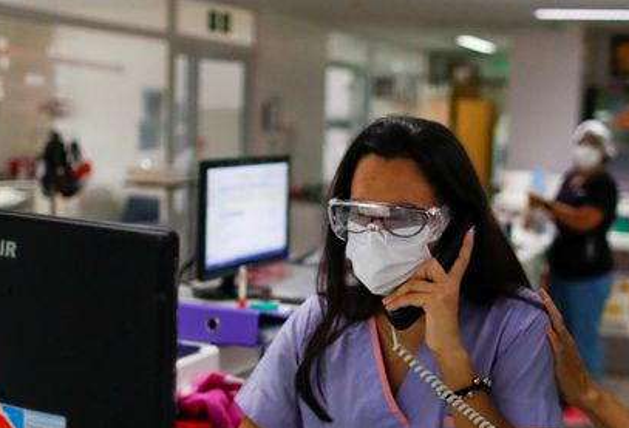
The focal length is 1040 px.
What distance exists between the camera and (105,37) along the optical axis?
328 inches

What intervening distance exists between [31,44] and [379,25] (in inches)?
189

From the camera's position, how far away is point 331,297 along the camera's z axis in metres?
1.76

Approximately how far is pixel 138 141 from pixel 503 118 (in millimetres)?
8460

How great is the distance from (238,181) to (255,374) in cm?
200

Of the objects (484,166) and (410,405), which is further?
(484,166)

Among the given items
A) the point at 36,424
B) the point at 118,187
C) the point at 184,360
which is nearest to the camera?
the point at 36,424

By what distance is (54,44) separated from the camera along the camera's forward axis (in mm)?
7705

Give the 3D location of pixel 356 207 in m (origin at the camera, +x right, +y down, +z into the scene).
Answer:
(0.06, -0.01, 1.60)

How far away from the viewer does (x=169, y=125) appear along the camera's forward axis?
8.99 metres

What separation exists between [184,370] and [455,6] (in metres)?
7.06

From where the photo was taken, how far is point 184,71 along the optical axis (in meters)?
9.25

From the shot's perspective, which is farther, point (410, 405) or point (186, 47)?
point (186, 47)

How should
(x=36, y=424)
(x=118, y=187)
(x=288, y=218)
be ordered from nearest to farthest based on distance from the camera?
(x=36, y=424) → (x=288, y=218) → (x=118, y=187)

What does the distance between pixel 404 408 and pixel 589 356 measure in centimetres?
404

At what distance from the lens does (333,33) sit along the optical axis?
1258 cm

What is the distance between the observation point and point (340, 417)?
1.67 metres

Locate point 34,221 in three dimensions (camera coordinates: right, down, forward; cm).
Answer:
(-34, 1, 133)

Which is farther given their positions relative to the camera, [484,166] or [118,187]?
[484,166]

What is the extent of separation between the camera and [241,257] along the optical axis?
3.75m

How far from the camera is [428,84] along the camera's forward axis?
16.4 m

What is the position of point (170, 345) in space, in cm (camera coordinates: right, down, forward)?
(-17, 15, 124)

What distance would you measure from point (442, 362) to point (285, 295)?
2200 mm
